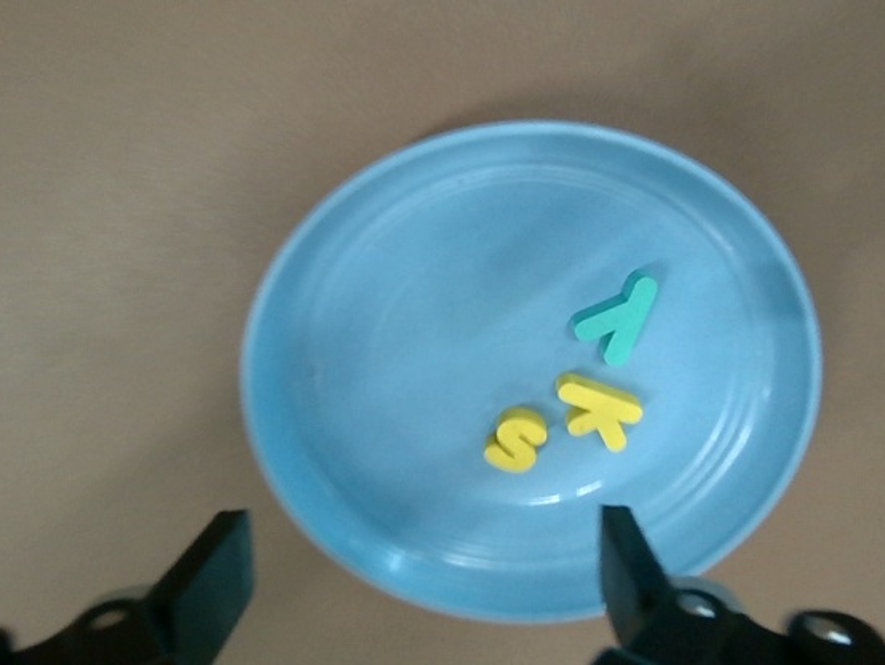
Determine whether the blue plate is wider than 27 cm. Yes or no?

No.

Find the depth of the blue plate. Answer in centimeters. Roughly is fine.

Maybe 22 cm.

